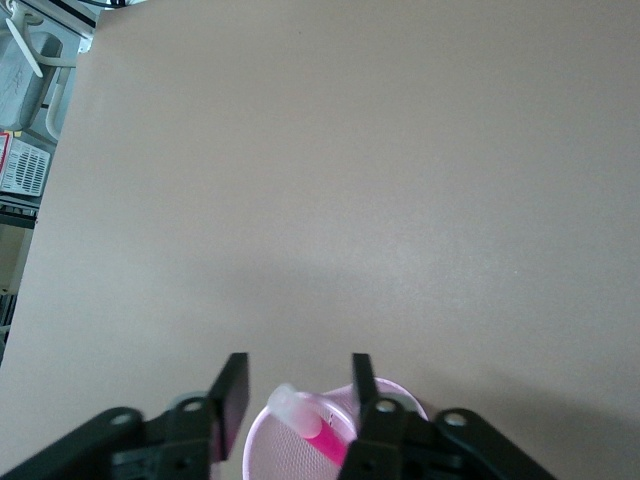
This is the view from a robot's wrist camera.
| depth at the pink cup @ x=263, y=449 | 24.6 cm |
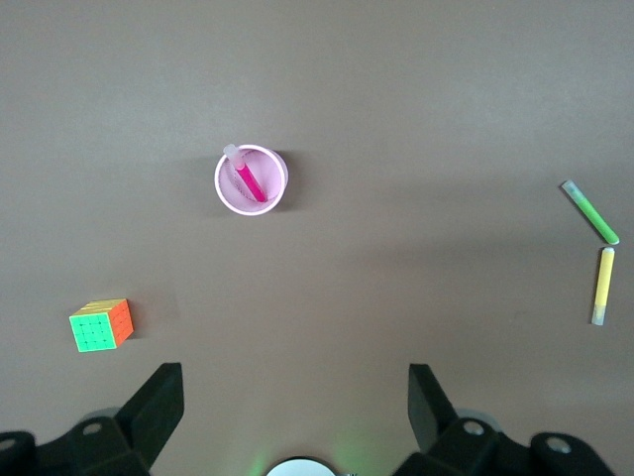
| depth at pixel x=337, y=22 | 53.4 cm |
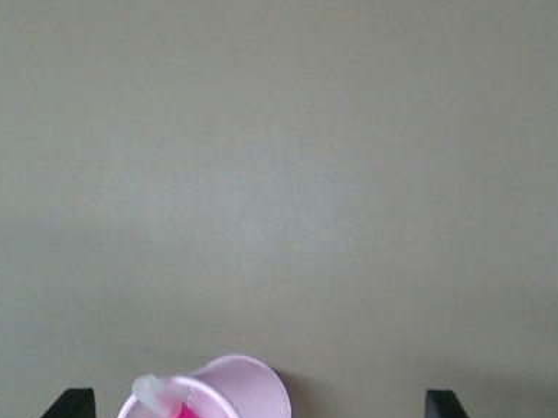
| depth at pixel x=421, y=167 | 39.5 cm |
